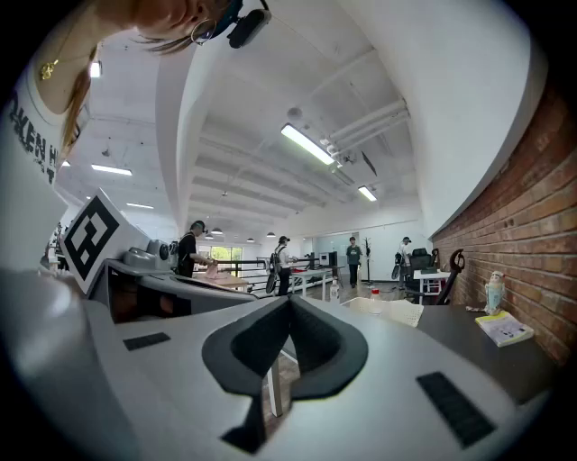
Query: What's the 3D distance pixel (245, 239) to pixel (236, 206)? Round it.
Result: 5 ft.
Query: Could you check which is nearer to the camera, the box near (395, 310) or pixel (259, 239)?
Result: The box near (395, 310).
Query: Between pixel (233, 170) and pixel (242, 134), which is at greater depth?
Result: Pixel (233, 170).
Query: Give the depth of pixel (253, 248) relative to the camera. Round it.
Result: 19 ft.
